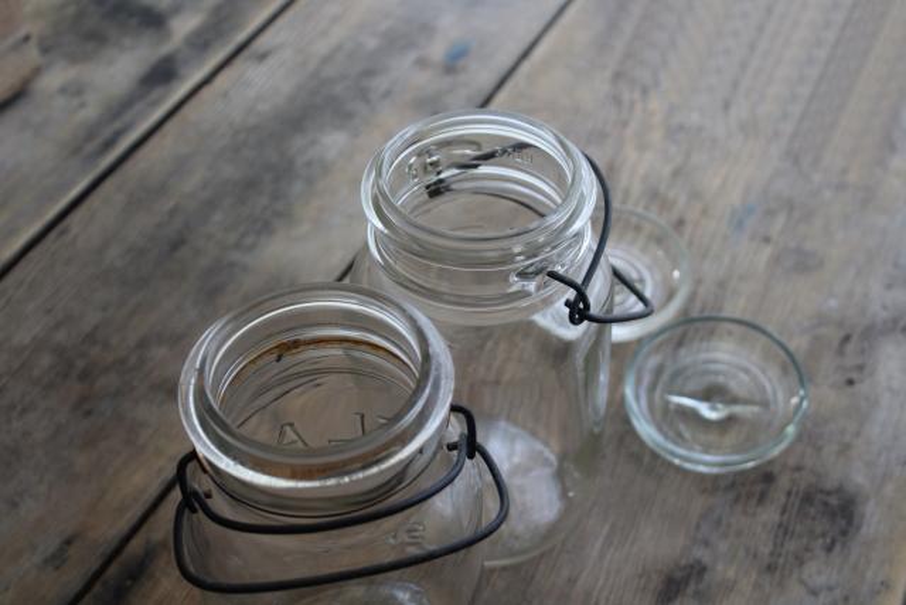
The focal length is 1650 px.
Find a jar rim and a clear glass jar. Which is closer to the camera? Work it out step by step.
Jar rim: at (317, 459), depth ≈ 44.6 cm
Clear glass jar: at (503, 298), depth ≈ 52.0 cm
Comparison: 44.6 < 52.0
Closer: jar rim
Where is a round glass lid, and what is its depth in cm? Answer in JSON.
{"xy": [715, 394], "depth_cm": 65.6}
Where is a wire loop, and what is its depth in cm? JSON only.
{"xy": [351, 520], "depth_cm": 46.2}
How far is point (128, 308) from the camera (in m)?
0.667
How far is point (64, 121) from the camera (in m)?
0.746
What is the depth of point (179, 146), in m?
0.734
